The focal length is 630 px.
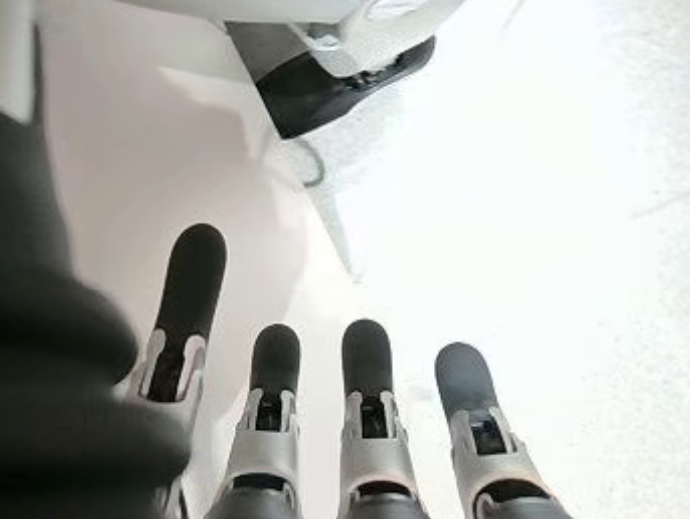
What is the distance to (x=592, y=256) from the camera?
2.094ft

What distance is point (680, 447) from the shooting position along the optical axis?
659 millimetres

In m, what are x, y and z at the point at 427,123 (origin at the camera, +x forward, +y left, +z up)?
(0.623, -0.081, 0.135)

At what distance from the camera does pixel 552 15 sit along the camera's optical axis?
1.997ft

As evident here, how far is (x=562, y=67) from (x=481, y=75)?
0.242ft

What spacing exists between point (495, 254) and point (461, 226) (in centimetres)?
4.3

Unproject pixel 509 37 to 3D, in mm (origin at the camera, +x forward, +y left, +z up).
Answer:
(612, -157, 214)

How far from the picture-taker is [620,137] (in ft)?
2.044

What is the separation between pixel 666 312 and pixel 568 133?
195 millimetres

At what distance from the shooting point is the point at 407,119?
2.041 ft

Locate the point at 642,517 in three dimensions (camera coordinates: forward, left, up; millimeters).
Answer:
(661, -282, -245)

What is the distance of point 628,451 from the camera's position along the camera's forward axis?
0.659m

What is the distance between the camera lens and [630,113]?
0.620m

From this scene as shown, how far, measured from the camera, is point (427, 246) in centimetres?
63.7

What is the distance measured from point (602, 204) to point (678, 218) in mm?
69

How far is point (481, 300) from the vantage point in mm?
644
